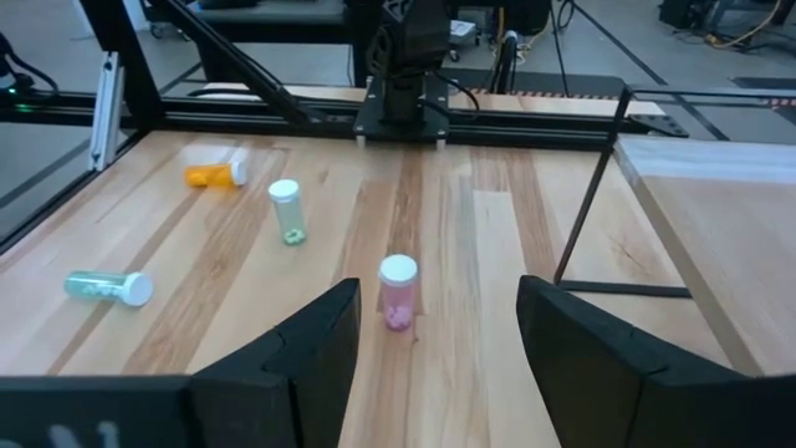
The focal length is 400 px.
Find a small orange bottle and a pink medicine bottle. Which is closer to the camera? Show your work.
Small orange bottle: pixel (225, 174), depth ≈ 45.9 cm
Pink medicine bottle: pixel (399, 266), depth ≈ 28.8 cm
Depths: 28.8 < 45.9
Closer: pink medicine bottle
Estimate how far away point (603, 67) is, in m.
3.267
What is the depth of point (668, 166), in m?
0.235
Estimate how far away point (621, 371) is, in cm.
6.2
